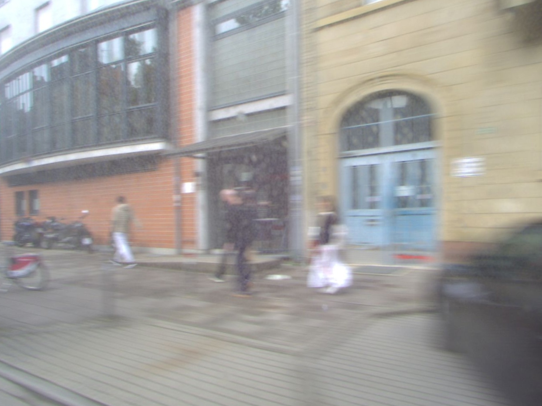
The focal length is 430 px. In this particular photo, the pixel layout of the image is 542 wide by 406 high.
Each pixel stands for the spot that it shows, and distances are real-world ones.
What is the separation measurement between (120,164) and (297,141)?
7502 millimetres

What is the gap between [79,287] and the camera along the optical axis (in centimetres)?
844

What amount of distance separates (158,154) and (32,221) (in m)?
6.79

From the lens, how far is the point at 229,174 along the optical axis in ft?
43.8

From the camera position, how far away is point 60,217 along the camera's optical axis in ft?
57.4

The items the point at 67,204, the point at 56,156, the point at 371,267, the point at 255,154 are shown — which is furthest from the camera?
the point at 67,204

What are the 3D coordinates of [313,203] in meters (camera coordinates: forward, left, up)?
(10.16, -1.02, -0.01)

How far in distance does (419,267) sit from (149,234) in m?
8.72

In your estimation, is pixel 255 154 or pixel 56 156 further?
pixel 56 156

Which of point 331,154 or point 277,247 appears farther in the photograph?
point 277,247

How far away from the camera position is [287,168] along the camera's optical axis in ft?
43.0

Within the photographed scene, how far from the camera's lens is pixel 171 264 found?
33.8 ft

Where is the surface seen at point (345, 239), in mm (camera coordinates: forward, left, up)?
(6703, -1183, -562)

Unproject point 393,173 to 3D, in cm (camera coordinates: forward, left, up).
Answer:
(924, -268, 61)

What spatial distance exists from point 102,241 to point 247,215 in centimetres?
1058

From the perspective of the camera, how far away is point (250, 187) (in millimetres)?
10876

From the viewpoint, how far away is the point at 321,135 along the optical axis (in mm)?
10038

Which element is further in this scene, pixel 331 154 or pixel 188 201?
pixel 188 201

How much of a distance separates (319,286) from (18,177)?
1797 centimetres

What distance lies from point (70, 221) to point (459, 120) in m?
14.7

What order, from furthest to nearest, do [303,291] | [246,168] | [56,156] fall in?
[56,156], [246,168], [303,291]

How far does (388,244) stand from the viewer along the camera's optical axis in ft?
30.5

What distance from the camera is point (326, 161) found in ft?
32.6
